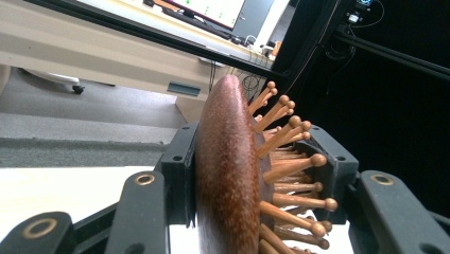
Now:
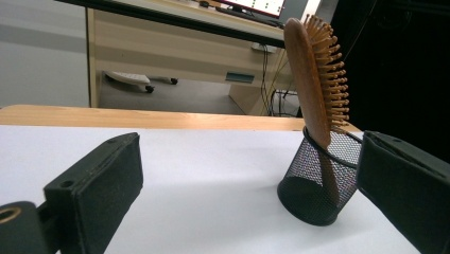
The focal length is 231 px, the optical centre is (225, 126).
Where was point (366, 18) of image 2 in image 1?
[315, 46]
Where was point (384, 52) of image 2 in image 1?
[330, 81]
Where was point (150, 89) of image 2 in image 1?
[78, 89]
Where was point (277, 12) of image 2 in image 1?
[231, 24]
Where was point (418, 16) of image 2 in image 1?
[361, 52]
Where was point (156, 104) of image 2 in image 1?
[83, 108]
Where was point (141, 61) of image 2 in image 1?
[59, 59]
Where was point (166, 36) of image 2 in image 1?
[93, 33]
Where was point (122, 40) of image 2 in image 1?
[30, 29]
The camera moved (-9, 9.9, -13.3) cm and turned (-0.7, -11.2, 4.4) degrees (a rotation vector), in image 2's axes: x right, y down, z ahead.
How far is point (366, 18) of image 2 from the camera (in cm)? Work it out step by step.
In image 1: (315, 46)
Lens distortion: small
Corrected for the turn = (315, 46) rotated by (0.7, 11.2, -4.4) degrees = (365, 25)
Disparity in y = 25 - 18 = 7 px, too small to triangulate
Estimated depth ~ 122.7 cm
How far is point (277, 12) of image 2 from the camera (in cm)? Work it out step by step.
In image 1: (231, 24)
Lens distortion: small
Corrected for the turn = (231, 24) rotated by (0.7, 11.2, -4.4) degrees = (269, 16)
Disparity in x = 269 - 277 = -8 px, too small to triangulate
Estimated depth ~ 171.8 cm
